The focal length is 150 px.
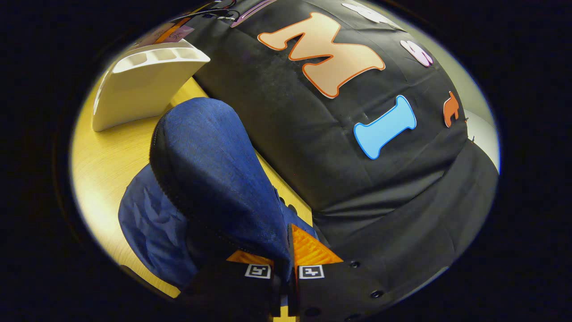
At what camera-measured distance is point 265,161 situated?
0.545m

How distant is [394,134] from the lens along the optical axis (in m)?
0.414

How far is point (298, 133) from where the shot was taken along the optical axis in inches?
18.70

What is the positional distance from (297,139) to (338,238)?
25.66 inches

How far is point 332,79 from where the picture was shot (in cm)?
36.6

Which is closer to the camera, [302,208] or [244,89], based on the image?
[244,89]

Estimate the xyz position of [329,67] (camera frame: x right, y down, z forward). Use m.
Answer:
(0.137, -0.356, 0.344)

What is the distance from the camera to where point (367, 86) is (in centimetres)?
35.6

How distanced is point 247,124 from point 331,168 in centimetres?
36.0

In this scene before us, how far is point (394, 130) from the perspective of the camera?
0.408 m

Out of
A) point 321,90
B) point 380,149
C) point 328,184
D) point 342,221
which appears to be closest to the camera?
point 321,90

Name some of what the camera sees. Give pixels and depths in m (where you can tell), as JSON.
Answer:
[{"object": "bookshelf", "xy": [143, 85]}, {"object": "bag", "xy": [380, 188], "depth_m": 0.521}]

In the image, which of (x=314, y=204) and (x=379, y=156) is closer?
(x=379, y=156)

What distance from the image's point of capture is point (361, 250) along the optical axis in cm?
54.0

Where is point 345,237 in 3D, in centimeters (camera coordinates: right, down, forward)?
(33.2, 46.1, 65.7)

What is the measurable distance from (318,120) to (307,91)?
0.387ft

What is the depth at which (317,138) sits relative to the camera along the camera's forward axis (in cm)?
47.3

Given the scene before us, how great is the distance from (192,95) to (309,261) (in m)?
0.574
